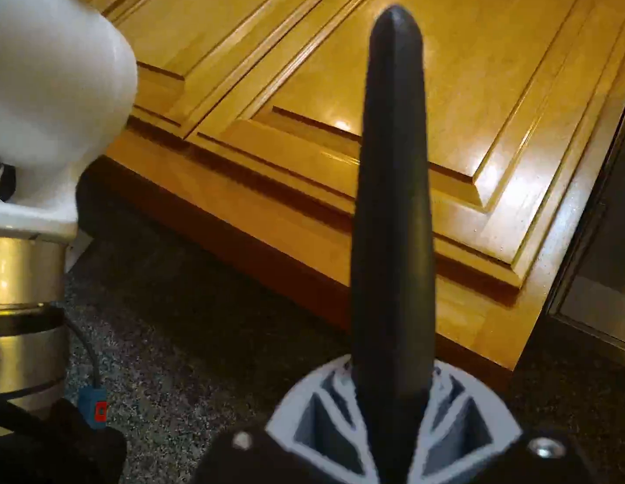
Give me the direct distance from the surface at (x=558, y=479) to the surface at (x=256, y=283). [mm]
705 mm

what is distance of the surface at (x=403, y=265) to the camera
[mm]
97 mm

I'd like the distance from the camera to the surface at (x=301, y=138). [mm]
465 mm

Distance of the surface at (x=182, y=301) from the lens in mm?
784 mm

